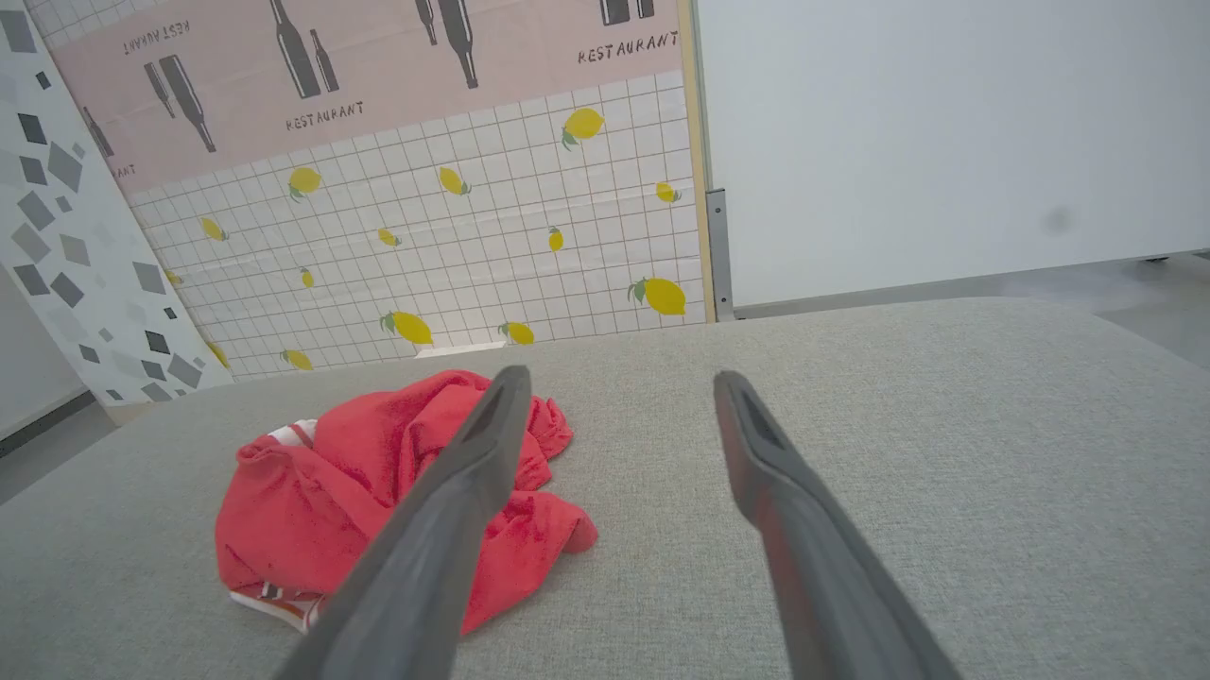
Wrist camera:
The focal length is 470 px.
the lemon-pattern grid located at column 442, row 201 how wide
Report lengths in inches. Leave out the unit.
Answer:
17.0
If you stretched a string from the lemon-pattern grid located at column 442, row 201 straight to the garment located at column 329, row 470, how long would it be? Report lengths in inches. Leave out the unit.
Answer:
31.6
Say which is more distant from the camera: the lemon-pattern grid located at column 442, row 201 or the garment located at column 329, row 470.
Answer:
lemon-pattern grid
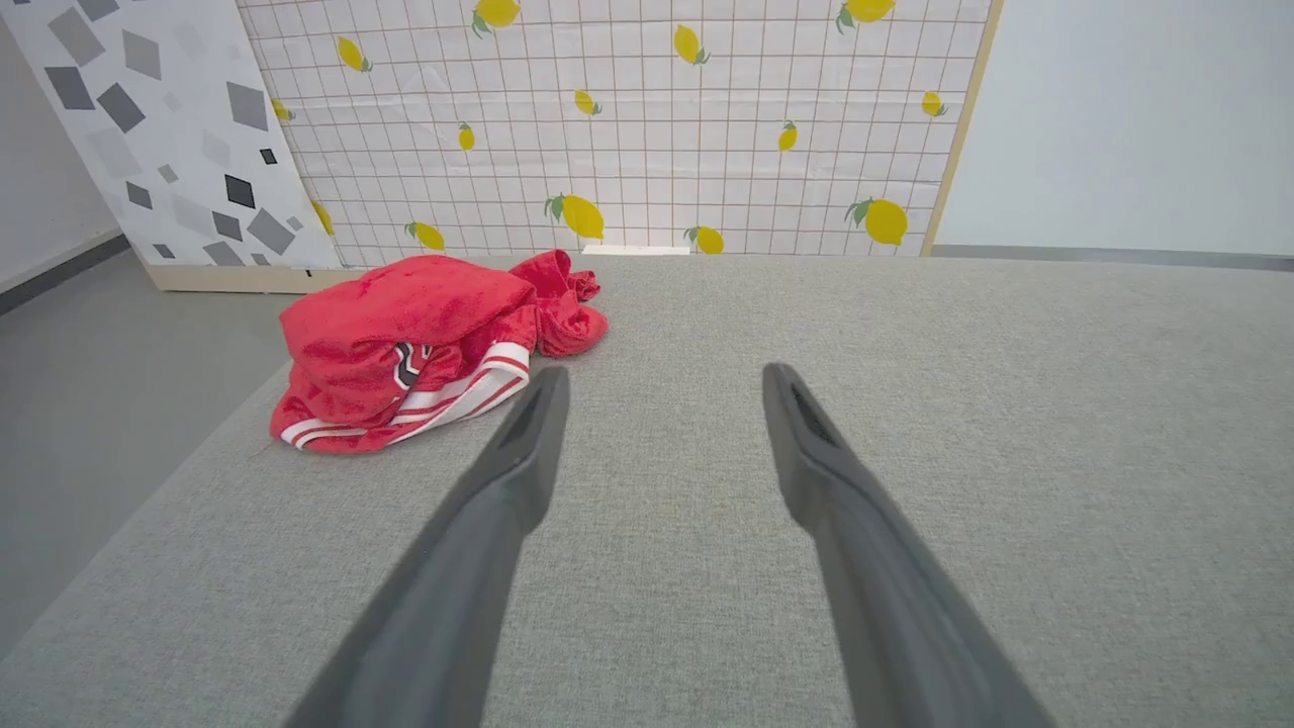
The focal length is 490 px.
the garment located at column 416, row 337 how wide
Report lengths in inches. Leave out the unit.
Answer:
3.8
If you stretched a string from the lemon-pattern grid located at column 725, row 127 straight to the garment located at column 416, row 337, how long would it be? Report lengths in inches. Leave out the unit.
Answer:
29.5
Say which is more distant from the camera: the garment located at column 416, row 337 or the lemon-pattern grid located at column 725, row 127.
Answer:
lemon-pattern grid
